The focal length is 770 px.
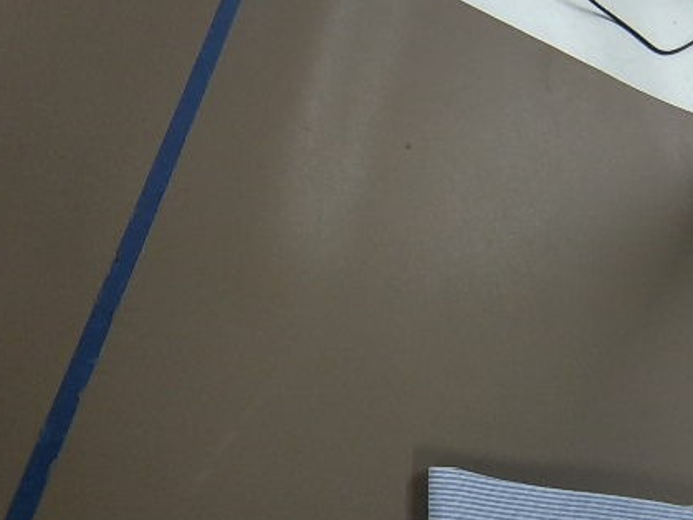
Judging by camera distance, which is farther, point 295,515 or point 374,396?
point 374,396

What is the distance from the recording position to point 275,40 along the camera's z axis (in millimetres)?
433

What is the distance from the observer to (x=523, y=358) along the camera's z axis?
0.425m

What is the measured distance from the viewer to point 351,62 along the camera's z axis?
445 millimetres

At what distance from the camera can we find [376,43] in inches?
17.90

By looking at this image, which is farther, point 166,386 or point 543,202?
point 543,202

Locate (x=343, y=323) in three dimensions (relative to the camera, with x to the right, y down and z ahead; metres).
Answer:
(-0.002, 0.033, 0.396)

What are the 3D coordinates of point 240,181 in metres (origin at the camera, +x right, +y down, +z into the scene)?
(-0.054, -0.040, 0.401)

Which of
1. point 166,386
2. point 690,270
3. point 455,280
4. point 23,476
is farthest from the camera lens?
point 690,270

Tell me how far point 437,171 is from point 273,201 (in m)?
0.101

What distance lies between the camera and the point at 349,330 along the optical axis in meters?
0.396

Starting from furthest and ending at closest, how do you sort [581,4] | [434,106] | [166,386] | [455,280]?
[581,4] > [434,106] > [455,280] > [166,386]

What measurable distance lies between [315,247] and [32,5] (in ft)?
0.602

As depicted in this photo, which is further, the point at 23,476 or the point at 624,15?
the point at 624,15

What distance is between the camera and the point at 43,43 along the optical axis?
38.8cm

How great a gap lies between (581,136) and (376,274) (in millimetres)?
178

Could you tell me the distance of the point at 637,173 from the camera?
1.620ft

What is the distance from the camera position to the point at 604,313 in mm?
452

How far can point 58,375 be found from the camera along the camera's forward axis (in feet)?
1.135

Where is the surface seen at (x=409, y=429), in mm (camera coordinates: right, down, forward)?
(32, 86, 391)

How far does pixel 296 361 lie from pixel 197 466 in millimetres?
67

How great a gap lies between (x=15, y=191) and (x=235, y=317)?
115 mm

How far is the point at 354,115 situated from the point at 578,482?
0.238 metres
